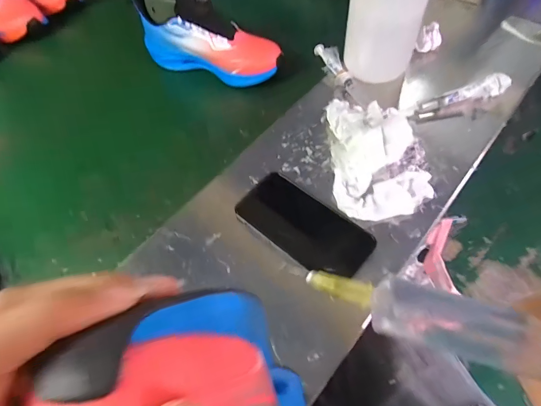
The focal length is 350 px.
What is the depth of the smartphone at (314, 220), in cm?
38.0
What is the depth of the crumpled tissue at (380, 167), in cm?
41.1
